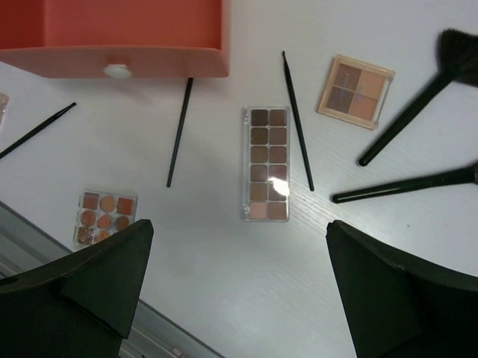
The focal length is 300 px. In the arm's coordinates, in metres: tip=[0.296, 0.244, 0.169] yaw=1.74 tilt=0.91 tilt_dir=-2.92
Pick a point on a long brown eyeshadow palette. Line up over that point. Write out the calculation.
Long brown eyeshadow palette: at (266, 192)
Where the gripper would land: (252, 210)
Gap right in the image ~ 0.016 m
Gap up in the image ~ 0.021 m
Image right, in the arm's axes = (cos(yaw), sin(yaw)) = (cos(1.74), sin(1.74)) = (-0.168, 0.986)
Image up, in the arm's axes = (-sin(yaw), cos(yaw)) = (-0.986, -0.168)
Move = gap right * image right + gap up * image up = 0.016 * (-0.168, 0.986) + 0.021 * (-0.986, -0.168) = (-0.023, 0.012) m
Target = tip + move = (0.296, 0.244) + (-0.023, 0.012) = (0.273, 0.256) m
Length of the move = sqrt((-0.023)**2 + 0.012**2) = 0.026 m
Lined up already (within 0.02 m)? 0.026 >= 0.02, so no
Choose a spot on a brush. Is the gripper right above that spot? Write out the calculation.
Brush: at (457, 45)
Where the gripper would land: (252, 210)
Gap right in the image ~ 0.228 m
Gap up in the image ~ 0.180 m
Image right, in the arm's axes = (cos(yaw), sin(yaw)) = (cos(1.74), sin(1.74)) = (-0.168, 0.986)
Image up, in the arm's axes = (-sin(yaw), cos(yaw)) = (-0.986, -0.168)
Move = gap right * image right + gap up * image up = 0.228 * (-0.168, 0.986) + 0.180 * (-0.986, -0.168) = (-0.216, 0.195) m
Target = tip + move = (0.296, 0.244) + (-0.216, 0.195) = (0.080, 0.439) m
Length of the move = sqrt((-0.216)**2 + 0.195**2) = 0.291 m
Lined up (within 0.02 m)? 0.291 >= 0.02, so no
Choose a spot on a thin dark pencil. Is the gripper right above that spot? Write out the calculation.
Thin dark pencil: at (175, 156)
Where the gripper would land: (252, 210)
Gap right in the image ~ -0.089 m
Gap up in the image ~ 0.062 m
Image right, in the arm's axes = (cos(yaw), sin(yaw)) = (cos(1.74), sin(1.74)) = (-0.168, 0.986)
Image up, in the arm's axes = (-sin(yaw), cos(yaw)) = (-0.986, -0.168)
Move = gap right * image right + gap up * image up = -0.089 * (-0.168, 0.986) + 0.062 * (-0.986, -0.168) = (-0.046, -0.098) m
Target = tip + move = (0.296, 0.244) + (-0.046, -0.098) = (0.250, 0.146) m
Length of the move = sqrt((-0.046)**2 + (-0.098)**2) = 0.108 m
Lined up (within 0.02 m)? 0.108 >= 0.02, so no
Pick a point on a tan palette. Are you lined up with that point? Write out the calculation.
Tan palette: at (357, 85)
Where the gripper would land: (252, 210)
Gap right in the image ~ 0.119 m
Gap up in the image ~ 0.139 m
Image right, in the arm's axes = (cos(yaw), sin(yaw)) = (cos(1.74), sin(1.74)) = (-0.168, 0.986)
Image up, in the arm's axes = (-sin(yaw), cos(yaw)) = (-0.986, -0.168)
Move = gap right * image right + gap up * image up = 0.119 * (-0.168, 0.986) + 0.139 * (-0.986, -0.168) = (-0.157, 0.094) m
Target = tip + move = (0.296, 0.244) + (-0.157, 0.094) = (0.139, 0.338) m
Length of the move = sqrt((-0.157)**2 + 0.094**2) = 0.183 m
Lined up (within 0.02 m)? 0.183 >= 0.02, so no
